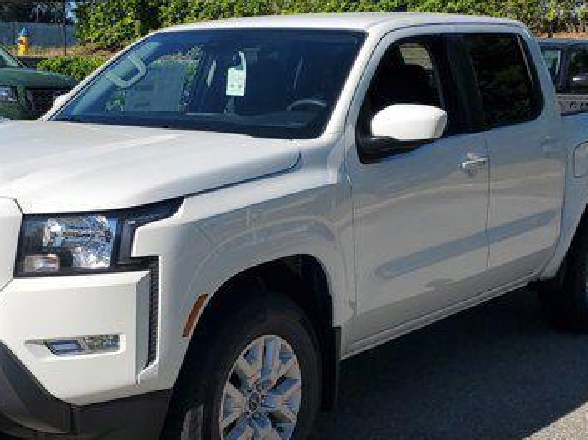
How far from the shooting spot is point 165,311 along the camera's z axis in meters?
3.59

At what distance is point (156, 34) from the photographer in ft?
18.5

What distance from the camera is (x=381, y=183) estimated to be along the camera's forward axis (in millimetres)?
4621

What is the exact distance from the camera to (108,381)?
11.7ft

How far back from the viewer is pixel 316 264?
4341mm

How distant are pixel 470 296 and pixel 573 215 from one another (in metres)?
1.15

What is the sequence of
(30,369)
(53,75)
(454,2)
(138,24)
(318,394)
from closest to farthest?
(30,369) → (318,394) → (53,75) → (454,2) → (138,24)

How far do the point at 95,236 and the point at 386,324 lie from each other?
66.7 inches

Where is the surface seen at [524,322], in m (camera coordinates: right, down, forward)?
(1.45, 0.65, 7.06)

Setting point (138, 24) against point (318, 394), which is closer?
point (318, 394)

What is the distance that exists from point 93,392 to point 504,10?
766 inches

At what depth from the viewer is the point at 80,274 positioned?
3550 millimetres

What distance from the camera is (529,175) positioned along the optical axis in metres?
5.78

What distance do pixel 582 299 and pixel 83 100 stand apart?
3.16 meters

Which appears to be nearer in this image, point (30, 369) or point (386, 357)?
point (30, 369)

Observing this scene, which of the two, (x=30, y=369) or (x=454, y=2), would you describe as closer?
(x=30, y=369)

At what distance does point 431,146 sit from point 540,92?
4.46 feet

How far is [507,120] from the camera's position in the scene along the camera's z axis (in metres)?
5.71

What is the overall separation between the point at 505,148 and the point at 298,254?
181 cm

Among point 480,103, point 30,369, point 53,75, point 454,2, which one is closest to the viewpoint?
point 30,369

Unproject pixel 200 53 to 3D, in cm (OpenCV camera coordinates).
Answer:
(-45, -80, 527)

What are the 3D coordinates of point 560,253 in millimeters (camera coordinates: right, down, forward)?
(1492, 186, 6285)

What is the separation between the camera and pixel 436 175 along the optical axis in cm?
498
